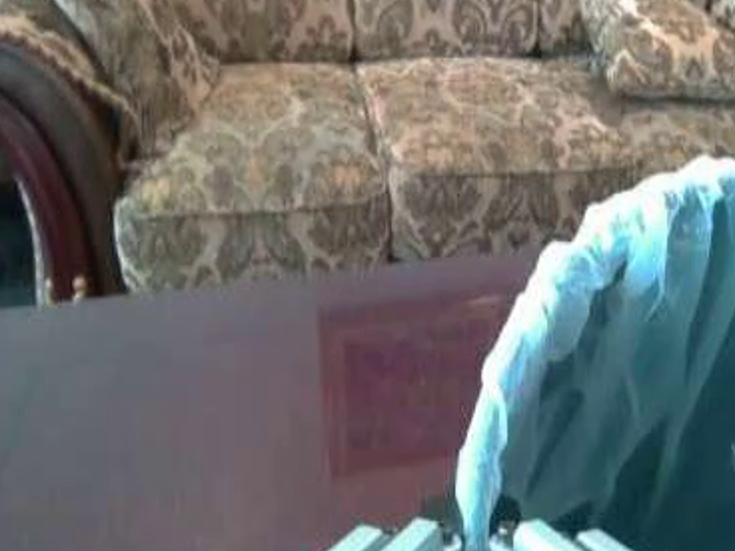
Question: Figure out whether pixel (150, 114) or pixel (640, 8) is nearer the camera.
Answer: pixel (150, 114)

Question: Pixel (306, 396) is how far from the camera (feet)?
Answer: around 2.5 ft

Question: Work out whether pixel (26, 194) or pixel (406, 394) is the more distant one.
Answer: pixel (26, 194)

Question: Let me know the depth of pixel (440, 132). Report lengths in feet.
Answer: around 4.6 ft

Question: Looking at this photo, what's the depth of pixel (314, 262) (feet)?
Answer: around 4.4 ft

